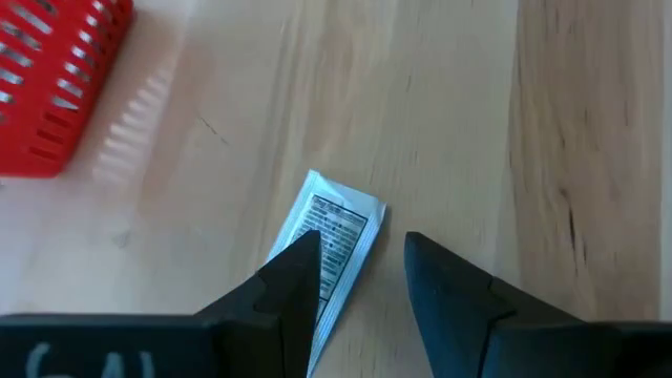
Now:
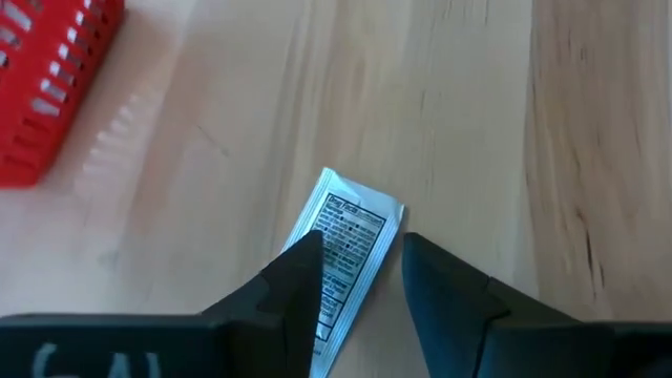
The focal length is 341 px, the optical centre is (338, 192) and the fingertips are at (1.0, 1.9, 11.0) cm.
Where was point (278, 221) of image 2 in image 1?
[269, 214]
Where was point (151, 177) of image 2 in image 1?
[157, 168]
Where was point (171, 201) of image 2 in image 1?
[174, 191]
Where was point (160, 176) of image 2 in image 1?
[164, 168]
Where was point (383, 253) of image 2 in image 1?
[365, 252]
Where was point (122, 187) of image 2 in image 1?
[132, 175]
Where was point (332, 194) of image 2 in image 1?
[317, 196]
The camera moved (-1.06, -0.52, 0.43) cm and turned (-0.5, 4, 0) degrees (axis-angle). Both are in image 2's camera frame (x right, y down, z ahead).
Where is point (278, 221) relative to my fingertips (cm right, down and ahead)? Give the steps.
Same point in image 1: (269, 214)
Lens distortion: small
Corrected for the turn = (269, 214) rotated by (0.5, -4, 0) degrees = (244, 211)
Shift in x = 244 − 278 = -34 px
Pixels from centre = 244 − 338 = -94 px
Depth = (focal length × move right − pixels from centre × move ahead) / shift = (341 × (-1.06) − (-94) × 0.43) / (-34) = (-361.46 − (-40.42)) / (-34) = -321.04 / (-34) = 9.4 cm
Right of the camera = (x − centre x) × depth / focal length = (278 − 338) × 9.4 / 341 = -1.7 cm
Down from the camera = (y − centre y) × depth / focal length = (221 − 192) × 9.4 / 341 = 0.8 cm
From the fingertips = (right, down, depth) − fingertips = (-1.7, 0.8, 9.4) − (1.0, 1.9, 11.0) = (-2.7, -1.1, -1.6) cm
Between the fingers? maybe
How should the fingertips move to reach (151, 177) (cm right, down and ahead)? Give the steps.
Same point in image 1: (157, 168)
Lens distortion: small
Corrected for the turn = (157, 168) rotated by (0.5, -4, 0) degrees = (125, 164)
Shift in x = 125 − 151 = -26 px
Pixels from centre = 125 − 338 = -213 px
Depth = (focal length × move right − pixels from centre × move ahead) / shift = (341 × (-1.06) − (-213) × 0.43) / (-26) = (-361.46 − (-91.59)) / (-26) = -269.87 / (-26) = 10.4 cm
Right of the camera = (x − centre x) × depth / focal length = (151 − 338) × 10.4 / 341 = -5.7 cm
Down from the camera = (y − centre y) × depth / focal length = (177 − 192) × 10.4 / 341 = -0.5 cm
From the fingertips = (right, down, depth) − fingertips = (-5.7, -0.5, 10.4) − (1.0, 1.9, 11.0) = (-6.7, -2.4, -0.6) cm
Between the fingers? no
